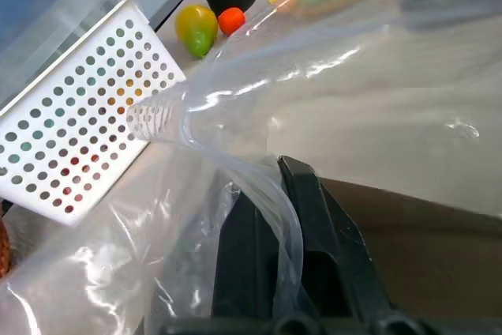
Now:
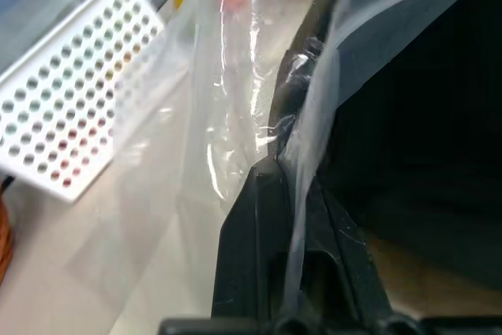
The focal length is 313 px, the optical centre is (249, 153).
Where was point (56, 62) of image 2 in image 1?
[59, 92]
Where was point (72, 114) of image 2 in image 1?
[74, 142]
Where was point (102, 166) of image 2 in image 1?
[104, 190]
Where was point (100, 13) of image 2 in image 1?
[103, 42]
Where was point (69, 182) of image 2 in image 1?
[71, 207]
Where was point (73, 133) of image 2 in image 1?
[76, 161]
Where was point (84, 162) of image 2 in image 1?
[86, 188]
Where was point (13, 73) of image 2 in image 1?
[15, 105]
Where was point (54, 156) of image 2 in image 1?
[57, 183]
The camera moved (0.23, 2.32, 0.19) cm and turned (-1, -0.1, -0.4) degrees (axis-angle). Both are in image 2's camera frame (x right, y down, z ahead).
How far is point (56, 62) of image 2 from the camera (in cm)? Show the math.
Same point in image 1: (59, 92)
Lens distortion: small
With the camera's turn undone = (59, 92) rotated by (1, 0.1, 0.4) degrees = (60, 85)
Disparity in y = 85 - 62 = 23 px
Pixels from centre = 85 - 153 = -68 px
Depth = (focal length * move down - pixels from centre * move ahead) / disparity = (313 * 2.32 - (-68) * 0.19) / 23 = (726.16 - (-12.92)) / 23 = 739.08 / 23 = 32.1 cm
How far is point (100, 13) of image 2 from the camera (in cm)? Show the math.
Same point in image 1: (103, 42)
Lens distortion: small
With the camera's turn undone = (103, 42) rotated by (1, 0.1, 0.4) degrees = (104, 35)
Disparity in y = 35 - 13 = 22 px
Pixels from centre = 35 - 153 = -118 px
Depth = (focal length * move down - pixels from centre * move ahead) / disparity = (313 * 2.32 - (-118) * 0.19) / 22 = (726.16 - (-22.42)) / 22 = 748.58 / 22 = 34.0 cm
